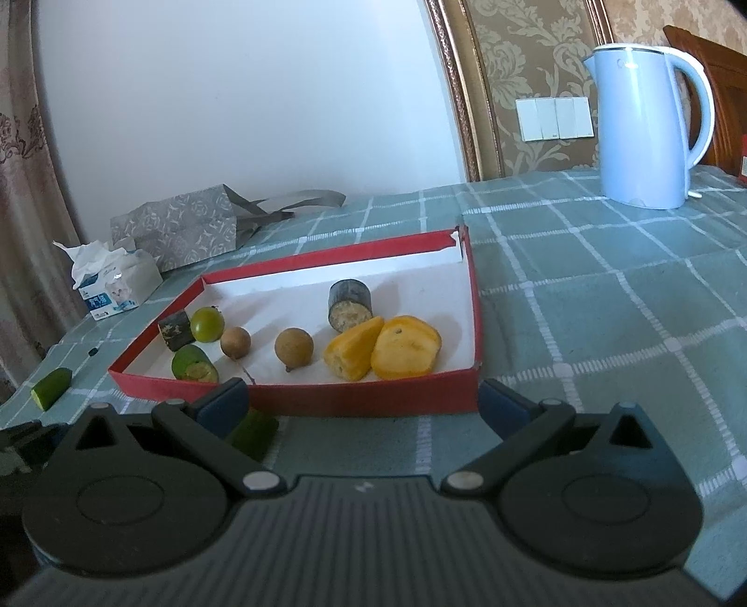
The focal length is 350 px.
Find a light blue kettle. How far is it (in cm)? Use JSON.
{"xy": [647, 158], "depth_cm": 32.6}
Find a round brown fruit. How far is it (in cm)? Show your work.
Location: (294, 344)
Endpoints: (288, 328), (301, 366)
Size in pixels = sqrt((301 - 288)^2 + (366 - 328)^2) = 40 px
Physical size ≈ 3.0 cm
Distance from the camera = focal length * physical size / size in pixels = 350 * 3.0 / 40 = 26.2 cm
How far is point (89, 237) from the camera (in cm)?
96.1
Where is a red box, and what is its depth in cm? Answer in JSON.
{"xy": [421, 275], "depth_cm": 33.0}
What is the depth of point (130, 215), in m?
0.56
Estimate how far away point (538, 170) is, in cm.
63.8
